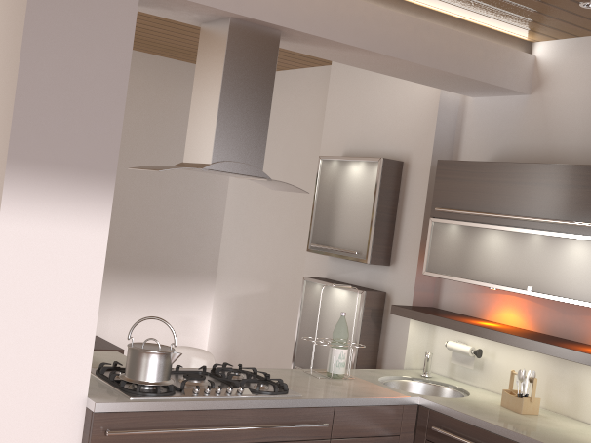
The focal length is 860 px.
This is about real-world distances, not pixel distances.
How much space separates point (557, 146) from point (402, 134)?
3.26ft

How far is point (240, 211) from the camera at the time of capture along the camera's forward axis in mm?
6627

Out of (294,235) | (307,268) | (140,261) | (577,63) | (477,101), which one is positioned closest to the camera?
(577,63)

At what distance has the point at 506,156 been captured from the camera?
4.48 meters

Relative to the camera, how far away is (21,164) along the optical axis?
9.80ft

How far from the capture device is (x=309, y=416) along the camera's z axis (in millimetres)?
3675

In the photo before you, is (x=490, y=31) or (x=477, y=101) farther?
(x=477, y=101)

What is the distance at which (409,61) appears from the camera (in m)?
3.93

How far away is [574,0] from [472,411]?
5.97 feet

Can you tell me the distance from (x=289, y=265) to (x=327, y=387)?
212cm

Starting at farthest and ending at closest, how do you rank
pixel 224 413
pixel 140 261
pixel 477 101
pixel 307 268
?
pixel 140 261 > pixel 307 268 > pixel 477 101 > pixel 224 413

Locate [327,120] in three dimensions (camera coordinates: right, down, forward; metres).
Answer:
(0.20, -0.65, 5.56)

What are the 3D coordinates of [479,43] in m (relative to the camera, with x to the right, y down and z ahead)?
(0.88, -0.86, 4.16)

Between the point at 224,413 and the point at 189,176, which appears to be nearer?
the point at 224,413

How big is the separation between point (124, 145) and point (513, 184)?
3.24 m

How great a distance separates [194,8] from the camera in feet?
11.2

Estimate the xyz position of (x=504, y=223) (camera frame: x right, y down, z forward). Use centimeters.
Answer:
(97, 1, 403)

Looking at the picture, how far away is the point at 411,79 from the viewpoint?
173 inches

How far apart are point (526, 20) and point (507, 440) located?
1892mm

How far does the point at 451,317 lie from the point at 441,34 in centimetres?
140

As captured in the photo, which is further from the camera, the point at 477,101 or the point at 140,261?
the point at 140,261

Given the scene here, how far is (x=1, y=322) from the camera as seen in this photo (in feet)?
9.82

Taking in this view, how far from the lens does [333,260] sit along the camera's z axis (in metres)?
5.36
